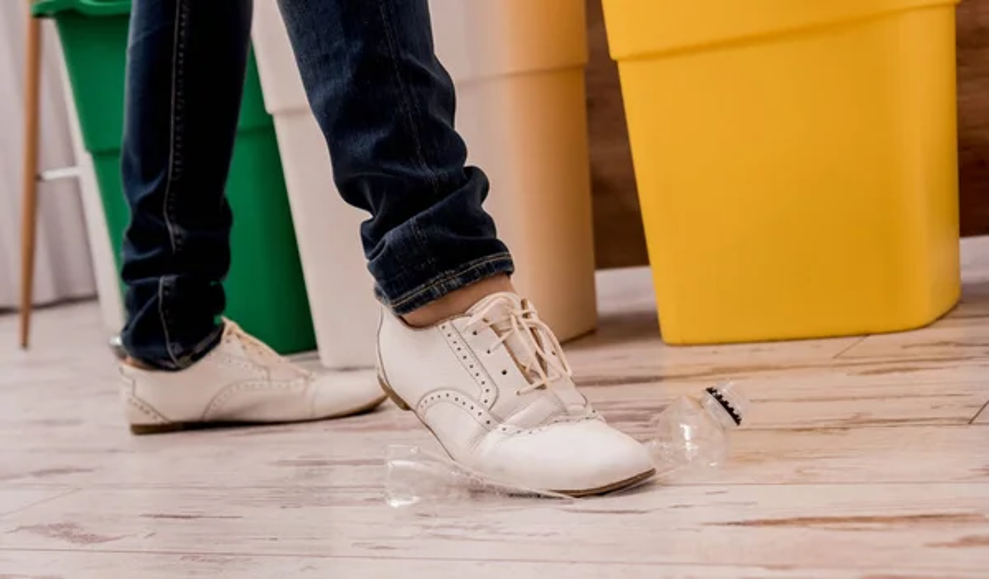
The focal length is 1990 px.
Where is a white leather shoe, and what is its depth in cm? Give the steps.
Pixel: (506, 400)
Opposite edges: (384, 320), (638, 482)
Size in pixels = sqrt((638 - 384)^2 + (482 - 320)^2) = 301 px
True size ≈ 23.0 cm
Depth = focal length * true size / size in pixels = 1990 * 23.0 / 301 = 152.1 cm
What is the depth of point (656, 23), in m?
1.936
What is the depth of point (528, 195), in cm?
208.2
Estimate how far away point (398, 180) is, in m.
1.493
